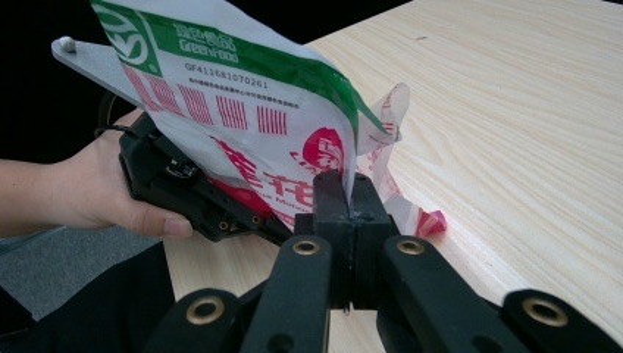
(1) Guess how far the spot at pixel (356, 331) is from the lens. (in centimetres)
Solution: 19.6 centimetres.
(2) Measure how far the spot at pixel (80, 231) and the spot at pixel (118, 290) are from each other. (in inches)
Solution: 41.4 inches.
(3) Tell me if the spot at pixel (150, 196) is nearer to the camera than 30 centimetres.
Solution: Yes.
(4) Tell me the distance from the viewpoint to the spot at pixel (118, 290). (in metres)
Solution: 0.329 metres.
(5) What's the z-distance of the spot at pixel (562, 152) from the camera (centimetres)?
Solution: 26.0 centimetres.
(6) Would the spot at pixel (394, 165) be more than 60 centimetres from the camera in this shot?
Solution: No.
